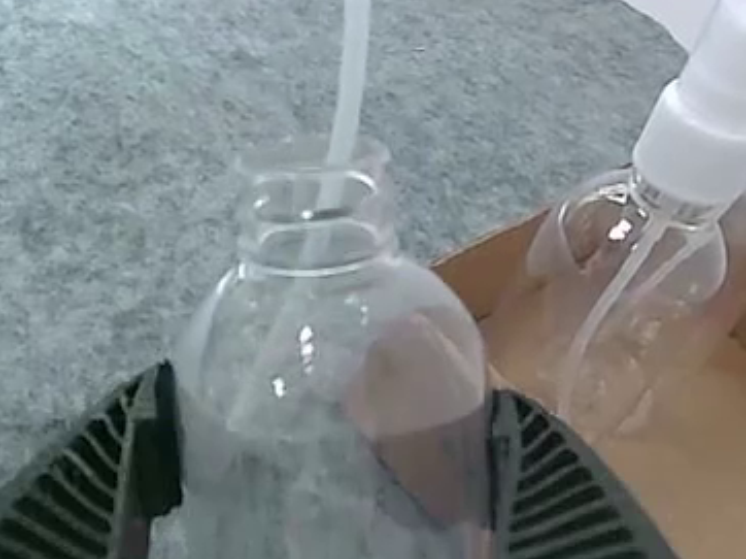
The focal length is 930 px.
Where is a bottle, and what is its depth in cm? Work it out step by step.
Location: (332, 362)
Edge pixels: (179, 429), (486, 423)
Size in the image = √((486 − 179)² + (429 − 423)²) = 307 px
Actual size ≈ 4.2 cm
Distance = focal length × actual size ÷ size in the image = 930 × 4.2 ÷ 307 = 12.7 cm
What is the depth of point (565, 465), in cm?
10.8
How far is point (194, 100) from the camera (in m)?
0.34
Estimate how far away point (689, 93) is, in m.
0.18
